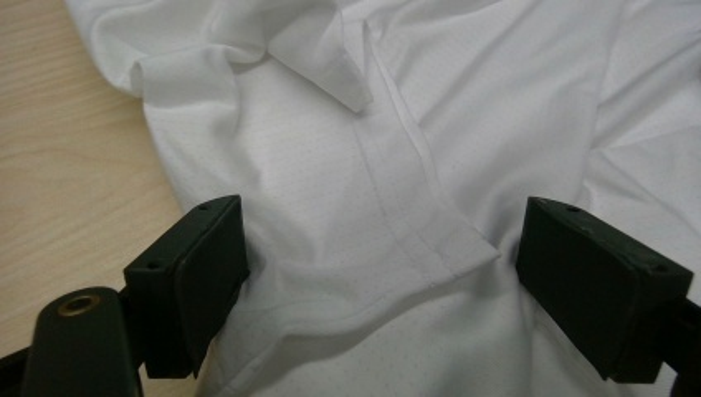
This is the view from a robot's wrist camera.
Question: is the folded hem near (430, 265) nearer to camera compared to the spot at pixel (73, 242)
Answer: Yep.

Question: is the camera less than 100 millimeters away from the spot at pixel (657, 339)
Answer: Yep.

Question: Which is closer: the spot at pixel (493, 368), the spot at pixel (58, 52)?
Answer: The spot at pixel (493, 368).

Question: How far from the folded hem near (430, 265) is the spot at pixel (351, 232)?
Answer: 23 millimeters.

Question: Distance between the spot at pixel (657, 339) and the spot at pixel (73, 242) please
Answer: 152 millimeters.

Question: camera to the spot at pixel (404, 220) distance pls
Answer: 100 millimeters.

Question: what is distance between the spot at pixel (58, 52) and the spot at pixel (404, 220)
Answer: 167 millimeters.

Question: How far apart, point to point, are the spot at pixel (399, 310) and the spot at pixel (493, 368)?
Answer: 25 millimeters.

